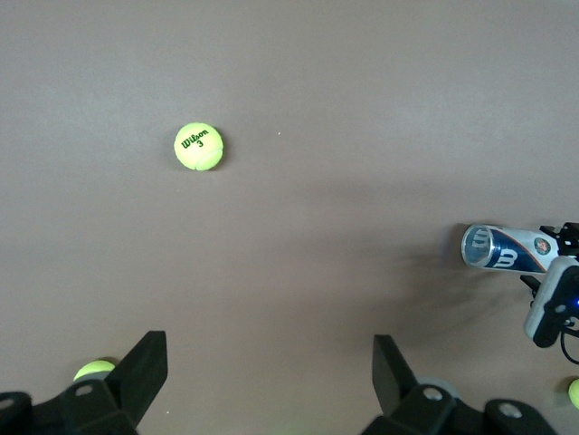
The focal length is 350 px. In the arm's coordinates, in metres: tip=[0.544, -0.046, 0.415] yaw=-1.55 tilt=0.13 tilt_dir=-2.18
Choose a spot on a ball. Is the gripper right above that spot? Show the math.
Ball: at (197, 140)
Spot straight below the gripper: (260, 218)
Offset right in the picture ≈ -0.083 m
Offset up in the picture ≈ 0.122 m
Picture right, in the arm's axes = (cos(yaw), sin(yaw)) = (cos(-1.55), sin(-1.55)) = (0.021, -1.000)
Picture up, in the arm's axes = (-sin(yaw), cos(yaw)) = (1.000, 0.021)
Move = offset right * picture right + offset up * picture up = -0.083 * (0.021, -1.000) + 0.122 * (1.000, 0.021) = (0.120, 0.086) m
New position = tip + move = (0.544, -0.046) + (0.120, 0.086) = (0.664, 0.040) m
Length of the move = sqrt(0.120^2 + 0.086^2) = 0.148 m
Lined up (within 0.02 m)? 0.148 >= 0.02, so no
